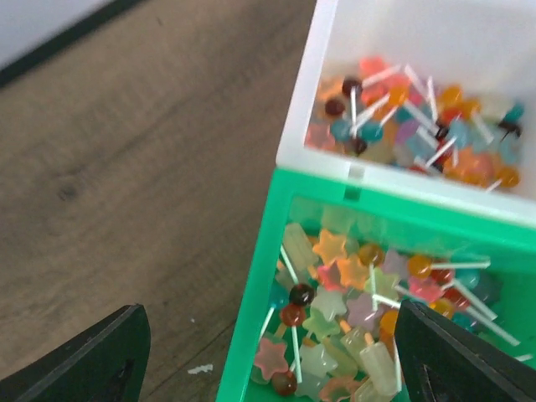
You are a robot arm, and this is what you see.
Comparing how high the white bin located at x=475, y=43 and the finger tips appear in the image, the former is higher.
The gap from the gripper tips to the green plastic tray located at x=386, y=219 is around 3.0 in.
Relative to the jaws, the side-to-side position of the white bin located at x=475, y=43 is 4.7 in to the right.
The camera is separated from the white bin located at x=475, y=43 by 7.5 in.
